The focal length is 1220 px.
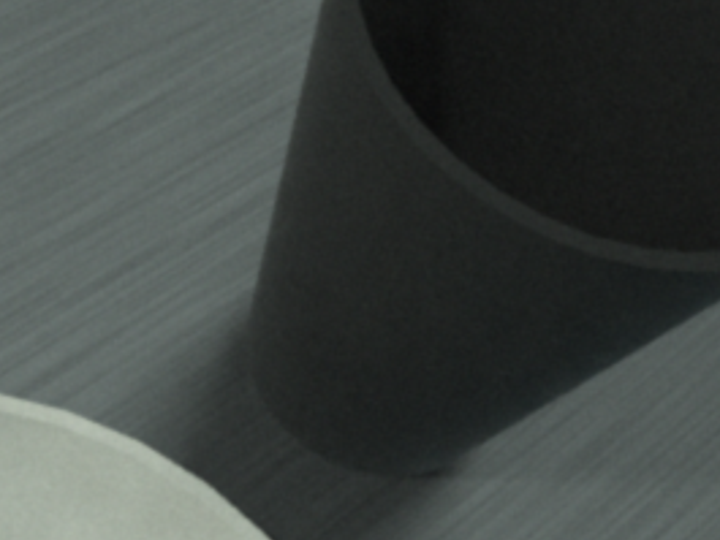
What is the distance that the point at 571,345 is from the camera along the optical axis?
0.20 m

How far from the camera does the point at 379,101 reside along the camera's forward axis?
0.17 meters

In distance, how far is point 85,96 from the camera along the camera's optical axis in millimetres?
293

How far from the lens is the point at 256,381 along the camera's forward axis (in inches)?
10.46

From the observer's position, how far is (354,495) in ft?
0.86

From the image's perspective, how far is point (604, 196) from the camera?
0.26m

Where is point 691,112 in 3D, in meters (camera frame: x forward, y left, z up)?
(0.236, -0.058, 0.027)

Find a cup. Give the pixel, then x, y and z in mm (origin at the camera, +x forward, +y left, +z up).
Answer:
[569,90], at (252, -39, 34)

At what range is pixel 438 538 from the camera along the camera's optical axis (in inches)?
10.32

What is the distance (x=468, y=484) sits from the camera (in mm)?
271
